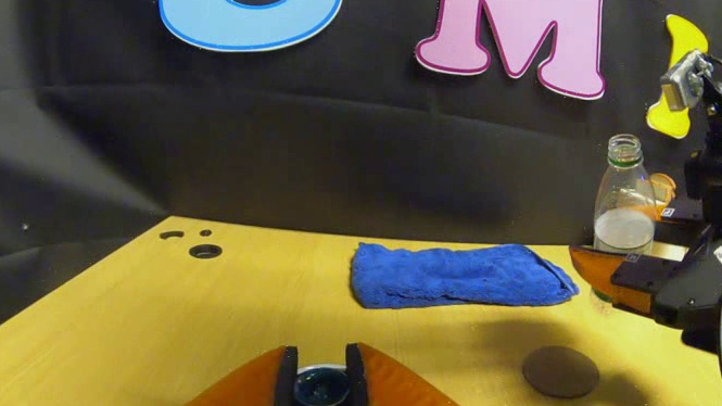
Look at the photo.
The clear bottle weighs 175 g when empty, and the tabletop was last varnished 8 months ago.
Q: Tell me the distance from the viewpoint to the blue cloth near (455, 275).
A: Roughly 47.5 cm.
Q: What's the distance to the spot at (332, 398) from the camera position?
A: Roughly 11.3 cm.
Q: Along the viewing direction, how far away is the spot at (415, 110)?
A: Roughly 51.0 cm.
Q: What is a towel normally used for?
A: Drying or wiping things
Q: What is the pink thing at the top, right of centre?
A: A letter M
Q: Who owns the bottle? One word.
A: Unknown
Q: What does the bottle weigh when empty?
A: 175 g
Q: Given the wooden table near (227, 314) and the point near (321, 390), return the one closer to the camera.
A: The point near (321, 390).
